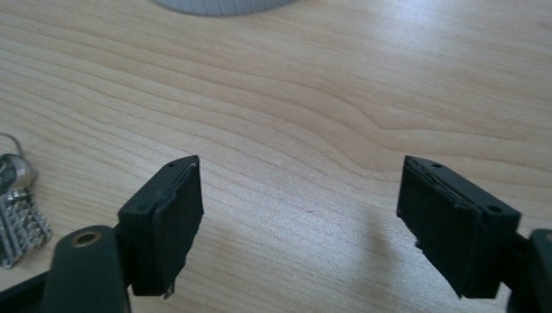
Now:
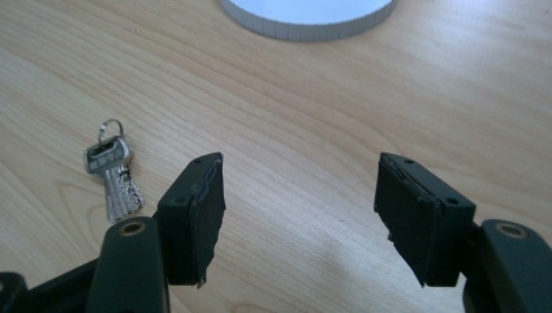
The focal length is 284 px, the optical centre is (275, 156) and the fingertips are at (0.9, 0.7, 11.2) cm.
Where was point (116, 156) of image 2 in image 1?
[5, 180]
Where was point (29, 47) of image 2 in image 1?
out of view
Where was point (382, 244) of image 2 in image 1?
[364, 232]
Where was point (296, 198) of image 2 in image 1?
[248, 194]
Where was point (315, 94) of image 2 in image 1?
[260, 68]
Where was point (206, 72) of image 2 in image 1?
[127, 64]
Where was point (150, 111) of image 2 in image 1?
[59, 118]
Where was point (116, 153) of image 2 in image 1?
[5, 175]
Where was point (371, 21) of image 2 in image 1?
out of view
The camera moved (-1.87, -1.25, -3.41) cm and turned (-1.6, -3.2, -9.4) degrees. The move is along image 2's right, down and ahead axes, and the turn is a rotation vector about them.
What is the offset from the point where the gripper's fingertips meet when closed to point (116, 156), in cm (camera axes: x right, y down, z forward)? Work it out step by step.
Match in image 1: (5, 180)
Lens distortion: small
With the camera's turn undone = (5, 180) rotated by (1.6, 3.2, 9.4) degrees = (34, 130)
Disparity in x = 34 - 116 = -82 px
Pixels from centre = 34 - 275 = -241 px
Depth = (focal length * move right - pixels from centre * move ahead) / disparity = (284 * (-1.87) - (-241) * (-3.41)) / (-82) = (-531.08 - 821.81) / (-82) = -1352.89 / (-82) = 16.5 cm
Right of the camera = (x - centre x) * depth / focal length = (116 - 275) * 16.5 / 284 = -9.2 cm
Down from the camera = (y - centre y) * depth / focal length = (156 - 156) * 16.5 / 284 = 0.0 cm
Offset = (right, down, depth) - fingertips = (-9.2, 0.0, 16.5) - (0.9, 0.7, 11.2) = (-10.1, -0.7, 5.3) cm
Between the fingers? no
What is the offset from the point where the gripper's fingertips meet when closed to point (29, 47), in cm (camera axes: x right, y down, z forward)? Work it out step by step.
Match in image 1: out of view, so can't triangulate
Depth by eye ~ 22.7 cm
Right of the camera ~ -19.9 cm
Down from the camera ~ -8.8 cm
Offset = (right, down, depth) - fingertips = (-19.9, -8.8, 22.7) - (0.9, 0.7, 11.2) = (-20.8, -9.5, 11.5) cm
Between the fingers? no
